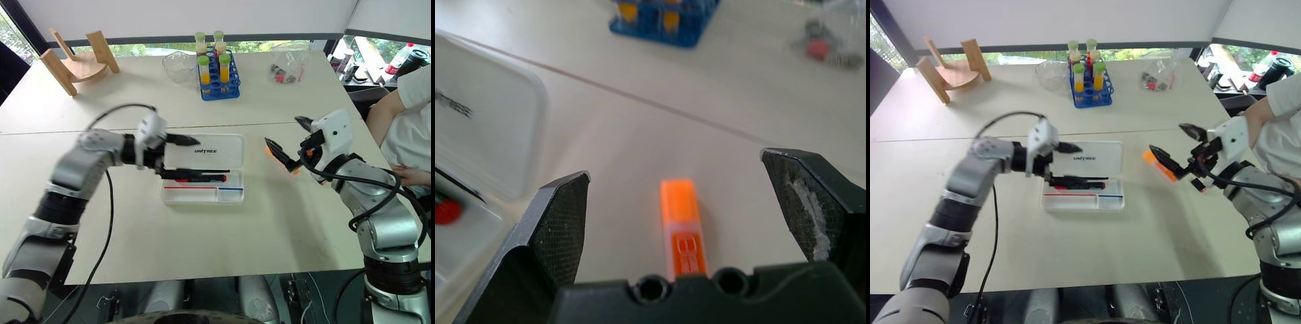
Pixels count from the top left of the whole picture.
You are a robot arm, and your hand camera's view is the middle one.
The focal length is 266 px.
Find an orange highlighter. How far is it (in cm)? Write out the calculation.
Location: (681, 225)
Endpoints: (663, 230), (701, 225)
Size in the image = √((701 - 663)² + (230 - 225)²) = 38 px
Real size ≈ 2.8 cm
Distance = focal length · real size / size in the image = 266 · 2.8 / 38 = 19.6 cm
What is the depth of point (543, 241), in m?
0.064
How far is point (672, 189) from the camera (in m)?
0.209
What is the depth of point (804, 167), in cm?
7.3
